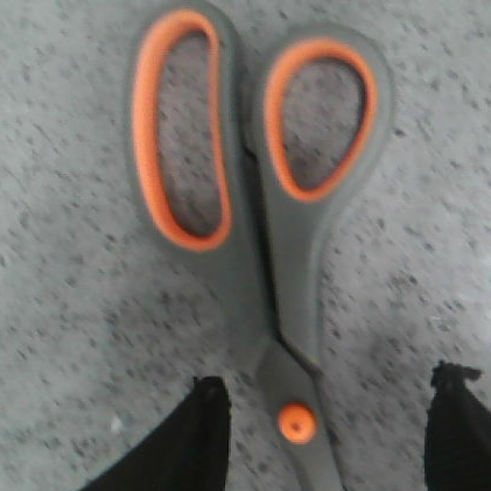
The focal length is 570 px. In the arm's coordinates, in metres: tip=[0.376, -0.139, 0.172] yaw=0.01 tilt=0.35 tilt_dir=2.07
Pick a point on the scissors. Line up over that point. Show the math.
Scissors: at (258, 265)
Where the gripper would land: (355, 360)
Error right in the picture ≈ -0.028 m
Error up in the picture ≈ 0.027 m
Picture right, in the arm's axes = (cos(yaw), sin(yaw)) = (cos(0.01), sin(0.01)) = (1.000, 0.010)
Picture up, in the arm's axes = (-sin(yaw), cos(yaw)) = (-0.010, 1.000)
Move = error right × picture right + error up × picture up = -0.028 × (1.000, 0.010) + 0.027 × (-0.010, 1.000) = (-0.028, 0.027) m
Target = tip + move = (0.376, -0.139) + (-0.028, 0.027) = (0.348, -0.112) m
Length of the move = √((-0.028)² + 0.027²) = 0.039 m
Already lined up (within 0.02 m)? 0.039 ≥ 0.02, so no
